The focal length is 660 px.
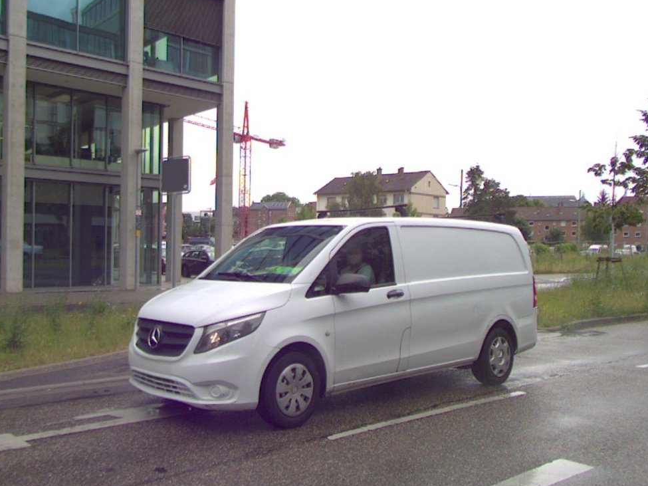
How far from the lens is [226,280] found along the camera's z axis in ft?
21.4

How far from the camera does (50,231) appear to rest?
2164 cm

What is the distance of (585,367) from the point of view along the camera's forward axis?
9040 mm

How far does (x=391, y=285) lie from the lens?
660cm

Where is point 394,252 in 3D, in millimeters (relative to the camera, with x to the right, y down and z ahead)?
(711, 95, 7024)

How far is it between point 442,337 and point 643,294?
13.2m

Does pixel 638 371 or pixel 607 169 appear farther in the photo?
pixel 607 169

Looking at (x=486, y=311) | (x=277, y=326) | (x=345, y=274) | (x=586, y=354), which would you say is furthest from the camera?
(x=586, y=354)

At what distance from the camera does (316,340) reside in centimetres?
602

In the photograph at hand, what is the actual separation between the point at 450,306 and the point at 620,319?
32.7 ft

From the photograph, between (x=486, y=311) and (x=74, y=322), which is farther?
(x=74, y=322)

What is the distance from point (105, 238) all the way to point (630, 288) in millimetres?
16890

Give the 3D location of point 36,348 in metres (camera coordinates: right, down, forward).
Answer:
(-3.82, 1.35, 8.37)

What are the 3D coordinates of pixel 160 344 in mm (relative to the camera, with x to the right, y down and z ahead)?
(-1568, 937, 6156)

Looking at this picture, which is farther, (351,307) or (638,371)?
(638,371)

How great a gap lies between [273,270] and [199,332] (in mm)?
1077

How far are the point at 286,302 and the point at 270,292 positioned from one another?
19cm

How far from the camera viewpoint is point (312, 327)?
5.83m

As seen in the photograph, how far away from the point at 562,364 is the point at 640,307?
8684mm

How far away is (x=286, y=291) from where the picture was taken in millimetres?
5834

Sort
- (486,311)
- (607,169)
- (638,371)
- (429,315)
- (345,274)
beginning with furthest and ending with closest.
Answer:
(607,169) → (638,371) → (486,311) → (429,315) → (345,274)

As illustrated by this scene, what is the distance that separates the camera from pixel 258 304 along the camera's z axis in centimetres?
569

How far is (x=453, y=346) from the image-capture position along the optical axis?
23.7 feet
